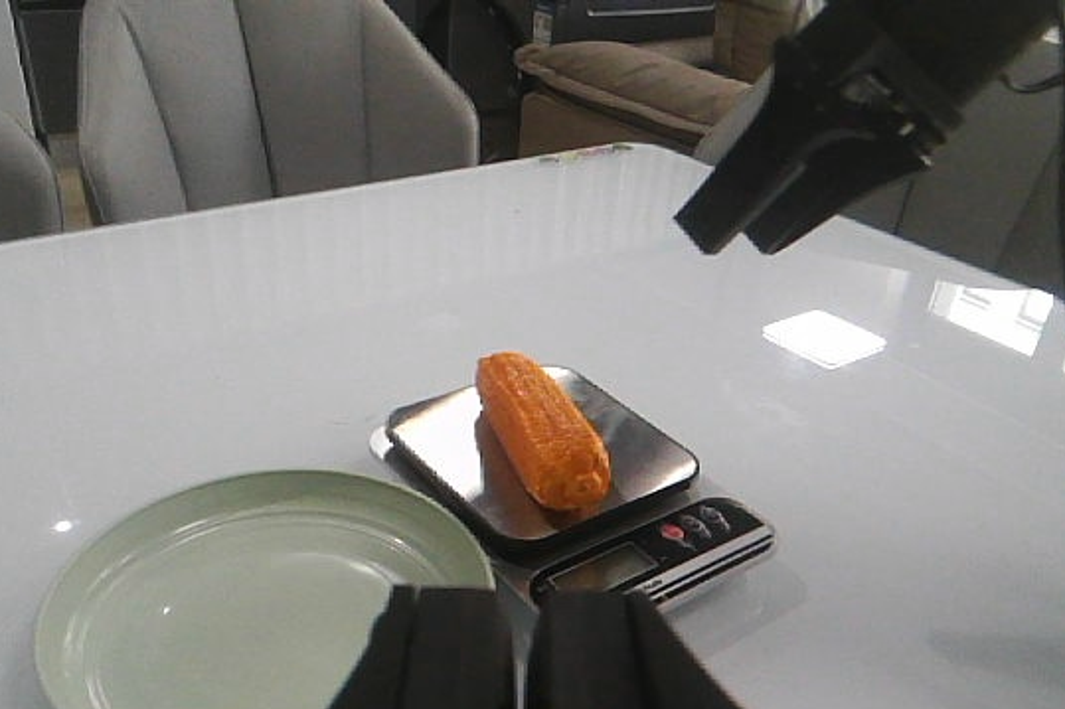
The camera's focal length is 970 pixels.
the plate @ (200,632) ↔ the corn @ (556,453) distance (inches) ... 7.3
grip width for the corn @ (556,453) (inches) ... 1.7
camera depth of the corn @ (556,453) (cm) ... 47.0
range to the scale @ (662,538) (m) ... 0.500
